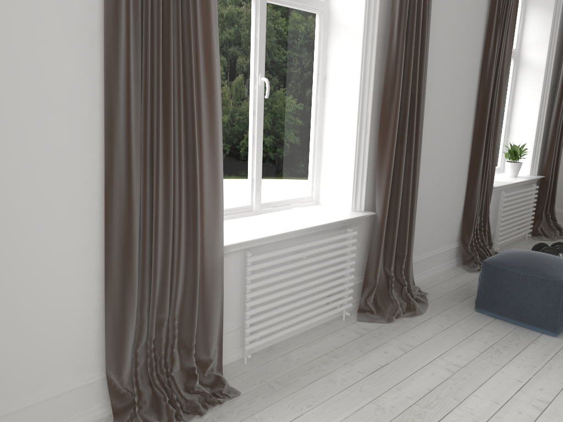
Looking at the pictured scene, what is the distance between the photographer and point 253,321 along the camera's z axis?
8.21 feet

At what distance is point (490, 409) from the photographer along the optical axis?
225 centimetres

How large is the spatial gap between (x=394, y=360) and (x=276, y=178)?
128 cm

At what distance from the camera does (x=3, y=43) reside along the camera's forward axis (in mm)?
1605

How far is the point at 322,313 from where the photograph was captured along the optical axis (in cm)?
308

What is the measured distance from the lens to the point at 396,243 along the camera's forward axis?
3229mm

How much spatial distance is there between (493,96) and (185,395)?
3.46m

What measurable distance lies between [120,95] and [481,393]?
2.13 meters

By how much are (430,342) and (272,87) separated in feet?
5.86

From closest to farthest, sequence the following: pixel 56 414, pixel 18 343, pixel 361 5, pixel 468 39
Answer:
1. pixel 18 343
2. pixel 56 414
3. pixel 361 5
4. pixel 468 39

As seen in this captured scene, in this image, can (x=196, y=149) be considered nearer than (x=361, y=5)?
Yes

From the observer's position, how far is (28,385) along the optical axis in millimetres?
1865

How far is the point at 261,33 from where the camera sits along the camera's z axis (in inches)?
109

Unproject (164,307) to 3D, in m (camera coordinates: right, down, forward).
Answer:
(-0.50, 0.41, 2.10)

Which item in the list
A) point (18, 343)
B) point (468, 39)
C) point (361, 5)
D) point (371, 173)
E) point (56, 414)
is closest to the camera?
point (18, 343)

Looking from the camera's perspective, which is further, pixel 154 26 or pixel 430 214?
pixel 430 214

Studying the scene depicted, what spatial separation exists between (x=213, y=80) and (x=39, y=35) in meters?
0.66

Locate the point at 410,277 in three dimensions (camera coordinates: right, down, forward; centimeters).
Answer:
(90, 46, 339)

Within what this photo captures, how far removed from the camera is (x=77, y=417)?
2.02 meters

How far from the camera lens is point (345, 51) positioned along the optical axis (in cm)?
305

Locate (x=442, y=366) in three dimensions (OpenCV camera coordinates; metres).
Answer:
(0.87, 0.83, 2.62)

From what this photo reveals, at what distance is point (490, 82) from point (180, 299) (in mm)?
3166

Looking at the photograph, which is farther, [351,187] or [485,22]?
[485,22]
